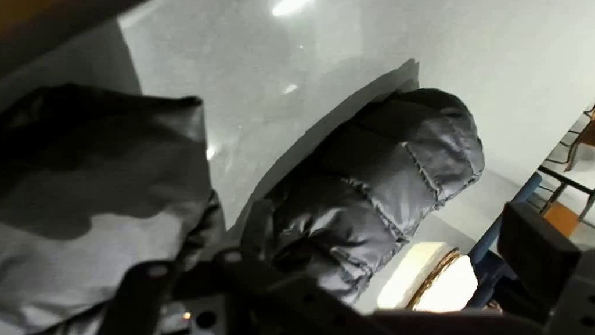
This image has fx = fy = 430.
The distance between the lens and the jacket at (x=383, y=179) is 29.0 centimeters.
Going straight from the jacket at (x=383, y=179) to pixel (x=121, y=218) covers 18.5 centimeters.
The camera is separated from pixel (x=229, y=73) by 23.0 centimeters.
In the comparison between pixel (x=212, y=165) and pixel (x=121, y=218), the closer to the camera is pixel (x=121, y=218).
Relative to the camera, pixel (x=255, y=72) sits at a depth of 24.4 centimeters.
